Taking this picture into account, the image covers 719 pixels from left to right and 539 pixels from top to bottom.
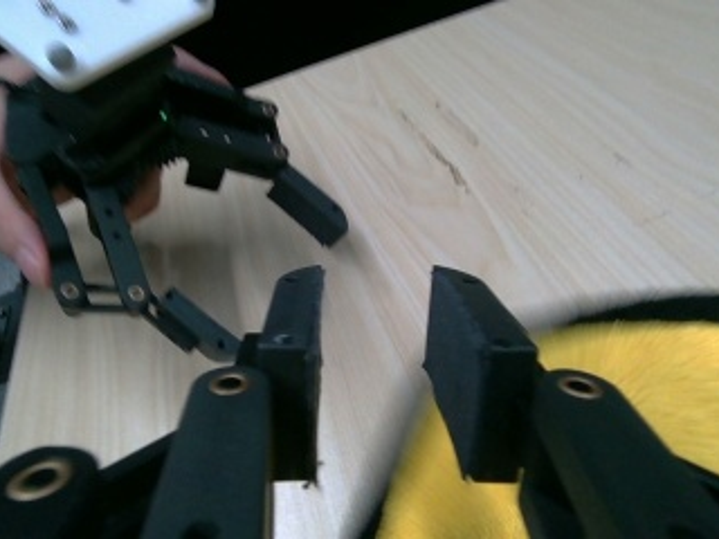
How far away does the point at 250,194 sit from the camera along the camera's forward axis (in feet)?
1.01

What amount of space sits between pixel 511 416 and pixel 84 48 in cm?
16.0

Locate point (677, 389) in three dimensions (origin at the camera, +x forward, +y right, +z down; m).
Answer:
(0.183, 0.115, 0.044)

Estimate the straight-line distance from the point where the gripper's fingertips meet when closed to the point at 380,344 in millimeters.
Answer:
112

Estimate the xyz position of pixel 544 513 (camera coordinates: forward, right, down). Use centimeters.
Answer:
(7.1, 2.6, 3.5)

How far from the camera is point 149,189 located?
0.725 feet

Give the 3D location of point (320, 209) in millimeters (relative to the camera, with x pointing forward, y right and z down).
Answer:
(222, -18, -27)

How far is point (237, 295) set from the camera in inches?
10.01

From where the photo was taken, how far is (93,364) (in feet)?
0.78

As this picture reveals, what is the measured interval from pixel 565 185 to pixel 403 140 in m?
0.10

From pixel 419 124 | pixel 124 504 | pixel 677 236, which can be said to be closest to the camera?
pixel 124 504

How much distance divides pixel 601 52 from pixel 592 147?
10.8 cm

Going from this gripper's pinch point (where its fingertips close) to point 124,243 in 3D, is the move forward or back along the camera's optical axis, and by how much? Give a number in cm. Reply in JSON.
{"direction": "forward", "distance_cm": 6.7}

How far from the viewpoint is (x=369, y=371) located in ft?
0.70

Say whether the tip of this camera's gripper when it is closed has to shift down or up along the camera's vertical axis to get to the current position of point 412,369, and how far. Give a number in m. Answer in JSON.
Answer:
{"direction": "down", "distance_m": 0.034}

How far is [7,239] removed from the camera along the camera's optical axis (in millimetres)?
178

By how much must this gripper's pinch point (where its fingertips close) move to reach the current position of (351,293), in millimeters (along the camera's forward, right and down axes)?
(131, -5, 3)

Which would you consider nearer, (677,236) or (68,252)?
(68,252)

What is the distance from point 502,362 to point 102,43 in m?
0.15

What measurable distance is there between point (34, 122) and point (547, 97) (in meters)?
0.29

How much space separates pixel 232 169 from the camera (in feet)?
0.70

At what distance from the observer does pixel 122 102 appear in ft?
0.59

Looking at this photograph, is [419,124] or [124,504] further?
[419,124]

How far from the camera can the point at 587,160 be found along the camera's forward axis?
0.28m

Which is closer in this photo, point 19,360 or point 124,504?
point 124,504

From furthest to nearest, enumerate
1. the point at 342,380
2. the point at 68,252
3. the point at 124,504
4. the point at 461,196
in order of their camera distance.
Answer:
the point at 461,196 > the point at 342,380 > the point at 68,252 > the point at 124,504

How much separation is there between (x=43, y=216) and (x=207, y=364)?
96 millimetres
